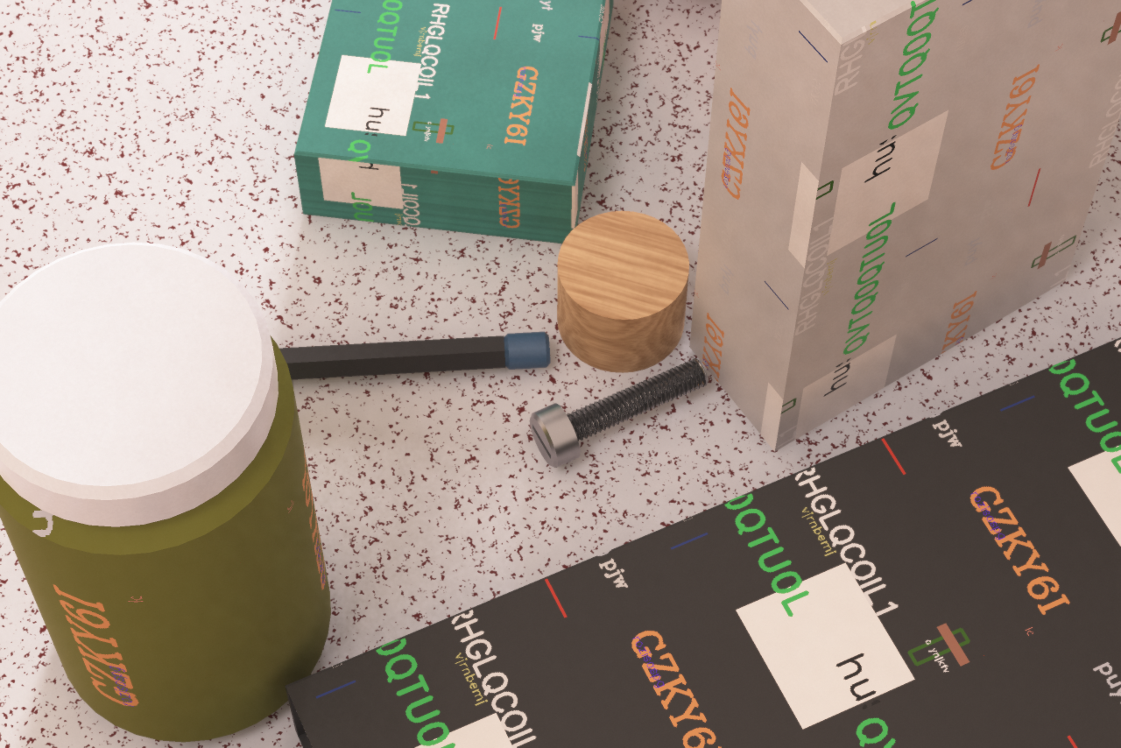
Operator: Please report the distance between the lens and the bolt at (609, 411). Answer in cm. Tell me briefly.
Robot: About 59cm from the camera.
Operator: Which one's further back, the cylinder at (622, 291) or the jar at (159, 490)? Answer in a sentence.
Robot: It's the cylinder.
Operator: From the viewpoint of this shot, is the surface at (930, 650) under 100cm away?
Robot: Yep.
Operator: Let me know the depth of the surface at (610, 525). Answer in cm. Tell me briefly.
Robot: Around 59cm.
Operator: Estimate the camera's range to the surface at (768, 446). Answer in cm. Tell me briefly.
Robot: 60cm.
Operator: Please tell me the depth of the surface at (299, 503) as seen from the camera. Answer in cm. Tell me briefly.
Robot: 51cm, roughly.
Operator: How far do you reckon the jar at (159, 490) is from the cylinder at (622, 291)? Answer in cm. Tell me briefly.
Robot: Roughly 17cm.
